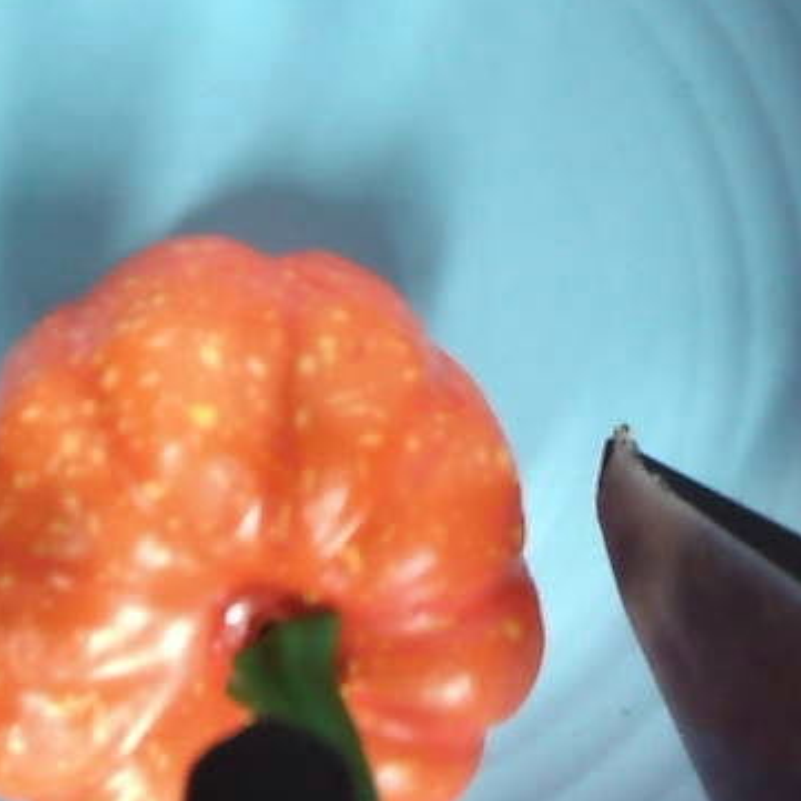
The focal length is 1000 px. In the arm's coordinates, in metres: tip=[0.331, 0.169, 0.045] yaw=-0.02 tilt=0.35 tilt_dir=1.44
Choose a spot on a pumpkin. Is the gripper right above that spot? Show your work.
Pumpkin: pixel (236, 500)
Spot straight below the gripper: (252, 465)
Error right in the picture ≈ -0.003 m
Error up in the picture ≈ 0.001 m
Picture right, in the arm's axes = (cos(yaw), sin(yaw)) = (cos(-0.02), sin(-0.02)) = (1.000, -0.020)
Picture up, in the arm's axes = (-sin(yaw), cos(yaw)) = (0.020, 1.000)
Move = error right × picture right + error up × picture up = -0.003 × (1.000, -0.020) + 0.001 × (0.020, 1.000) = (-0.003, 0.001) m
Target = tip + move = (0.331, 0.169) + (-0.003, 0.001) = (0.328, 0.170) m
Distance to move = √((-0.003)² + 0.001²) = 0.003 m
Lined up (within 0.02 m)? 0.003 < 0.02, so yes
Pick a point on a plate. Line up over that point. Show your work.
Plate: pixel (236, 9)
Spot straight below the gripper: (252, 465)
Error right in the picture ≈ -0.002 m
Error up in the picture ≈ 0.068 m
Picture right, in the arm's axes = (cos(yaw), sin(yaw)) = (cos(-0.02), sin(-0.02)) = (1.000, -0.020)
Picture up, in the arm's axes = (-sin(yaw), cos(yaw)) = (0.020, 1.000)
Move = error right × picture right + error up × picture up = -0.002 × (1.000, -0.020) + 0.068 × (0.020, 1.000) = (-0.001, 0.068) m
Target = tip + move = (0.331, 0.169) + (-0.001, 0.068) = (0.330, 0.237) m
Distance to move = √((-0.001)² + 0.068²) = 0.068 m
Already lined up (within 0.02 m)? 0.068 ≥ 0.02, so no
